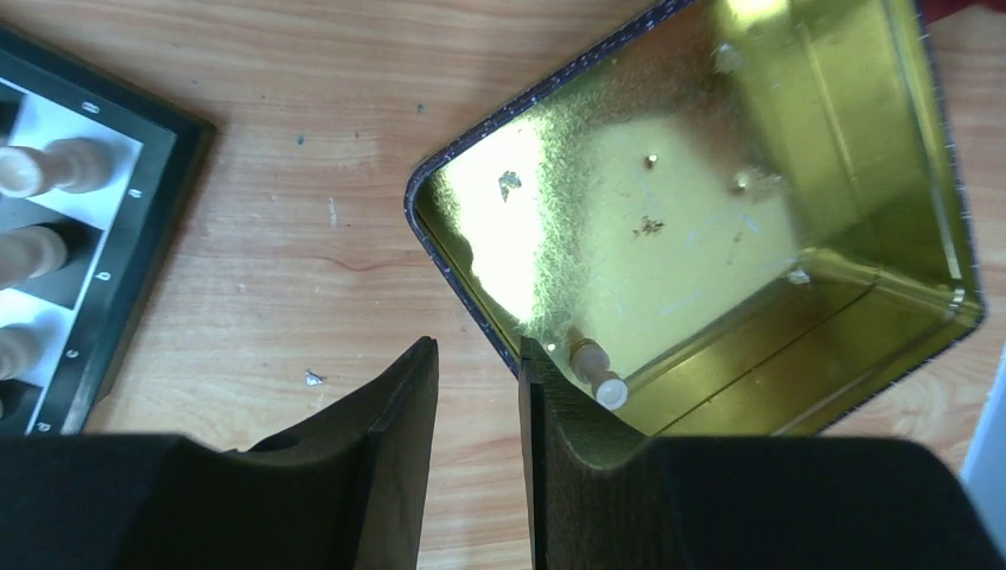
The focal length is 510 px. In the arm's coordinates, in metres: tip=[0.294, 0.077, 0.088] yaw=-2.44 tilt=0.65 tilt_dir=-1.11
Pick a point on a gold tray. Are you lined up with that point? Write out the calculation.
Gold tray: at (696, 210)
Going straight down, the gripper lands at: (460, 304)
Gap right in the image: about 0.105 m
Gap up in the image: about 0.033 m
Image right, in the arm's axes = (cos(yaw), sin(yaw)) = (cos(-2.44), sin(-2.44)) = (-0.764, -0.645)
Image up, in the arm's axes = (-sin(yaw), cos(yaw)) = (0.645, -0.764)
Move = gap right * image right + gap up * image up = 0.105 * (-0.764, -0.645) + 0.033 * (0.645, -0.764) = (-0.059, -0.093) m
Target = tip + move = (0.294, 0.077) + (-0.059, -0.093) = (0.235, -0.016) m
Distance to move = sqrt((-0.059)^2 + (-0.093)^2) = 0.110 m
Lined up (within 0.02 m)? 0.110 >= 0.02, so no
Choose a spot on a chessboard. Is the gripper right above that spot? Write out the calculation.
Chessboard: at (102, 149)
Going straight down, the gripper lands at: (460, 304)
Gap right in the image: about -0.114 m
Gap up in the image: about 0.057 m
Image right, in the arm's axes = (cos(yaw), sin(yaw)) = (cos(-2.44), sin(-2.44)) = (-0.764, -0.645)
Image up, in the arm's axes = (-sin(yaw), cos(yaw)) = (0.645, -0.764)
Move = gap right * image right + gap up * image up = -0.114 * (-0.764, -0.645) + 0.057 * (0.645, -0.764) = (0.124, 0.030) m
Target = tip + move = (0.294, 0.077) + (0.124, 0.030) = (0.418, 0.107) m
Distance to move = sqrt(0.124^2 + 0.030^2) = 0.128 m
Lined up (within 0.02 m)? 0.128 >= 0.02, so no
